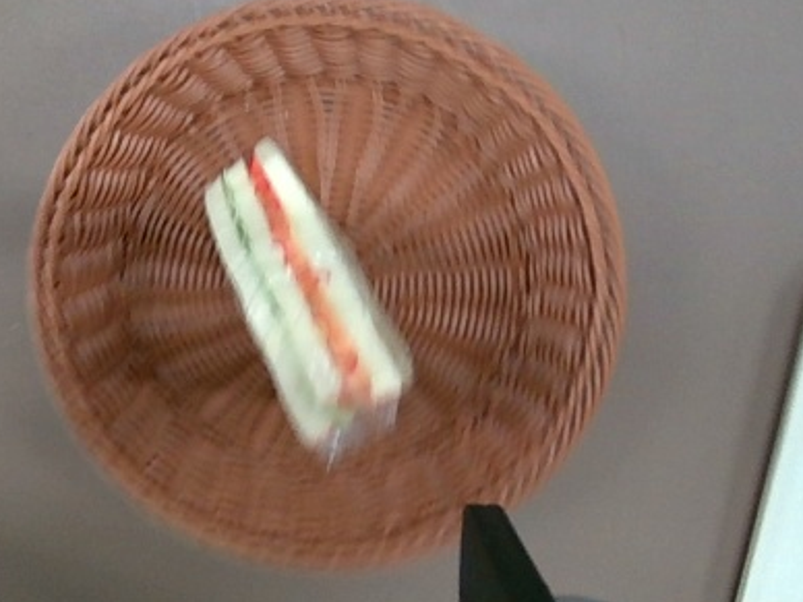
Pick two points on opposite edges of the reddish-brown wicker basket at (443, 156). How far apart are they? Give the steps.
Actual size ~ 28.9 cm
Opposite edges: (66, 411), (590, 149)
Size in pixels = sqrt((590 - 66)**2 + (411 - 149)**2) = 586 px
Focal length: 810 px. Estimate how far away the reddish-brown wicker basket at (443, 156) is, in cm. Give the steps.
Depth = focal length * actual size / size in pixels = 810 * 28.9 / 586 = 39.9 cm
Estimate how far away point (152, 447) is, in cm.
43.4
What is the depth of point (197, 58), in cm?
37.6
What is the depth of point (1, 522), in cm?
48.8
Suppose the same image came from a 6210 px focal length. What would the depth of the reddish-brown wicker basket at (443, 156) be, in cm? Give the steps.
Depth = focal length * actual size / size in pixels = 6210 * 28.9 / 586 = 306.3 cm
